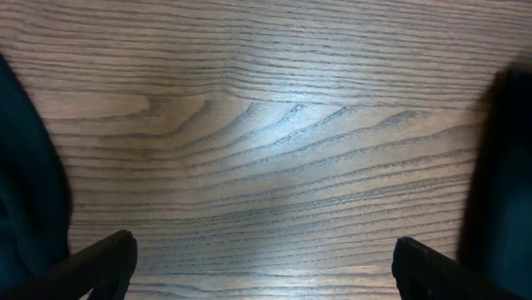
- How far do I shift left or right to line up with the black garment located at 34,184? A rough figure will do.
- left by 13 centimetres
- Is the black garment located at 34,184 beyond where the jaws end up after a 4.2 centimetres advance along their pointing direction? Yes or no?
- yes
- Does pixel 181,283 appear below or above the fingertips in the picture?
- below
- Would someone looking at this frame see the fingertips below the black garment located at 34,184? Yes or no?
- yes
